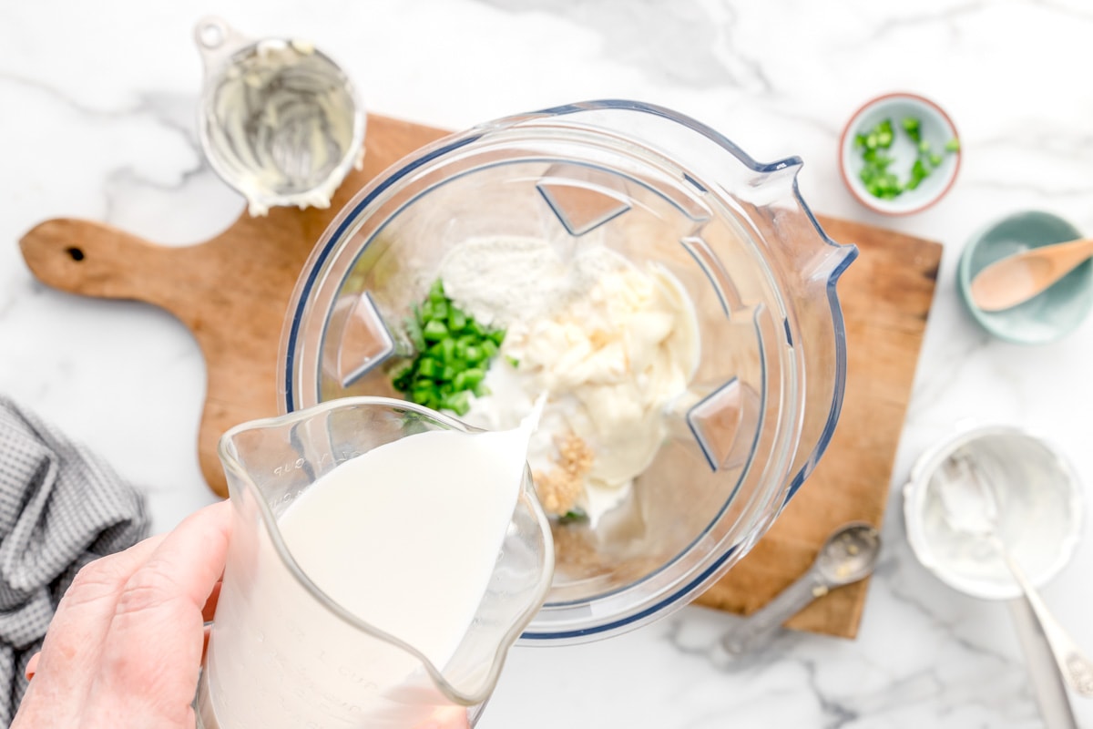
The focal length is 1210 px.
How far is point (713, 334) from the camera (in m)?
0.523
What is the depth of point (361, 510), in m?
0.401
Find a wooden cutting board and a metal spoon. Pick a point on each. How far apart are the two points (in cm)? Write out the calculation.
Wooden cutting board: at (282, 246), depth: about 53.4 cm
Metal spoon: at (811, 586), depth: about 53.9 cm
Gap in the image plane: about 27.9 cm
Depth gap = 53.9 - 53.4 = 0.5 cm
Total distance = sqrt(gap in the image plane^2 + depth gap^2) = sqrt(27.9^2 + 0.5^2) = 27.9 cm
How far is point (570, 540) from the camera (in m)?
0.524
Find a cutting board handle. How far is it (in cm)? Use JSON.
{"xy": [99, 261], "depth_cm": 54.2}
